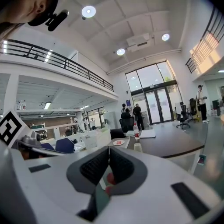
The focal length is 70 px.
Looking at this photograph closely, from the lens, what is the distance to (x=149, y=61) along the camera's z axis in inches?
152.10

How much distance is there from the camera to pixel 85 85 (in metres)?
2.385

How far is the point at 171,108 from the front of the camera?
137.06 inches

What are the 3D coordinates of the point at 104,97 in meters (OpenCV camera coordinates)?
(-0.451, -0.844, 3.854)

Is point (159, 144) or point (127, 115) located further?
point (127, 115)

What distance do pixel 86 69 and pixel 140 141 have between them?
11.789ft

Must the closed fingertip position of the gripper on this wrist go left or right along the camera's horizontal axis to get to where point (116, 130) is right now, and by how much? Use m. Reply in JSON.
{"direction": "right", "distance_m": 0.087}

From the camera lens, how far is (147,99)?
4.257m

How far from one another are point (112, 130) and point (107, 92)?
308.8 cm

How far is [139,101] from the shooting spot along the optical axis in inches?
177.96

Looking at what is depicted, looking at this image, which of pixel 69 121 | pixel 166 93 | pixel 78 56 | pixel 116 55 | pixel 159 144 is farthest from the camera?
pixel 69 121

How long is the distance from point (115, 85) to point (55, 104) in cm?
439.2

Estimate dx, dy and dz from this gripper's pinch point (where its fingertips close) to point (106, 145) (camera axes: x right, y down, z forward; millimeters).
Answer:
(-59, 368, 686)

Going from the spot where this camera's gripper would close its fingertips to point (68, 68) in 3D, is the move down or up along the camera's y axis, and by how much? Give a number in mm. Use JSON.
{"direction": "up", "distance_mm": 1776}

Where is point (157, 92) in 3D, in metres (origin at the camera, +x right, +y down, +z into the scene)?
(3.081, -1.336, 3.942)

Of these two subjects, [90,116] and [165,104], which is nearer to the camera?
[165,104]

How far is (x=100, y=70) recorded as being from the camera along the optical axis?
428.5cm

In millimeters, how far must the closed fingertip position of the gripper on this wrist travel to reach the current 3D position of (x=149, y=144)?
720

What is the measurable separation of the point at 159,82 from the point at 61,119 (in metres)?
8.463

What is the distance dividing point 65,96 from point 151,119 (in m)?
5.348

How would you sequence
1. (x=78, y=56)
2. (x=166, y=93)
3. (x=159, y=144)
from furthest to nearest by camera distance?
(x=166, y=93) → (x=78, y=56) → (x=159, y=144)

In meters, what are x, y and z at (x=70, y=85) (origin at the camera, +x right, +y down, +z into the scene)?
(-1.345, -0.852, 1.849)

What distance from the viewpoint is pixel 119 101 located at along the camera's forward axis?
4.947 metres

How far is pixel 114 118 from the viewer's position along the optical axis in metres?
4.867

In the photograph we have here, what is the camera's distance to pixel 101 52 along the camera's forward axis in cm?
373.7

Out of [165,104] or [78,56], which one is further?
[165,104]

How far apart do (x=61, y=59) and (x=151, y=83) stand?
5.228 metres
